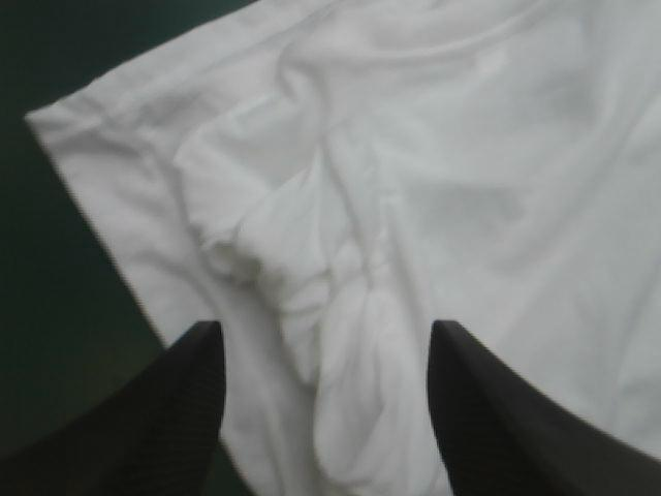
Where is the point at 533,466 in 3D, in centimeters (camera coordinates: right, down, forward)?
(2.6, 3.1, 6.6)

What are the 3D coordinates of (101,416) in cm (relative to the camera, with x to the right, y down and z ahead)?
(-3.4, 2.9, 7.7)

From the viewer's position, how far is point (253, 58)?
0.240 m

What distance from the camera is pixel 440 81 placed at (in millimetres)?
243

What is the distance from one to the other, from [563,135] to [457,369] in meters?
0.183

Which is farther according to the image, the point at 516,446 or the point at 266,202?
the point at 266,202

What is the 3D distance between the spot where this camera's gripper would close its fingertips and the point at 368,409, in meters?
0.108

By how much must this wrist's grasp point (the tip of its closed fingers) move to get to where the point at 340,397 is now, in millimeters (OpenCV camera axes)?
(4, 43, 98)

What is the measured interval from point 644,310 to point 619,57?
12.0 cm

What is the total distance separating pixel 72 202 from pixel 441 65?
0.186 metres

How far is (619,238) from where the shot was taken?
0.800 ft

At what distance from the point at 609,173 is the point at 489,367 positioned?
0.190 metres

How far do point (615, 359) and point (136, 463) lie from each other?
0.242m

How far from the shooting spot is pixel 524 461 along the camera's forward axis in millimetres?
69

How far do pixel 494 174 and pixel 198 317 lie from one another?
0.508ft

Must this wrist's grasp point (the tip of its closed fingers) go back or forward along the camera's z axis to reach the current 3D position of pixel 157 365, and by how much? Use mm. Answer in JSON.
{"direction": "back", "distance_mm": 26}

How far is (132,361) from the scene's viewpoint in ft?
0.805

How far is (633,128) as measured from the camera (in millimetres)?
244

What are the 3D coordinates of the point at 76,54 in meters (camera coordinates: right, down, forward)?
(-0.117, -0.079, 0.243)

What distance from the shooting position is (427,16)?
0.240 meters

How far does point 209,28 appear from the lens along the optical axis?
24.0 centimetres

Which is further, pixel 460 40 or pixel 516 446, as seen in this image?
pixel 460 40

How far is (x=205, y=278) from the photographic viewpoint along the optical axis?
9.64 inches

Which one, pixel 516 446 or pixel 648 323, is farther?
pixel 648 323

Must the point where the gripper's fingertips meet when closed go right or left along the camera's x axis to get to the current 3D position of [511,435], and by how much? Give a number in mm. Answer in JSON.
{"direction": "right", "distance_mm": 25}
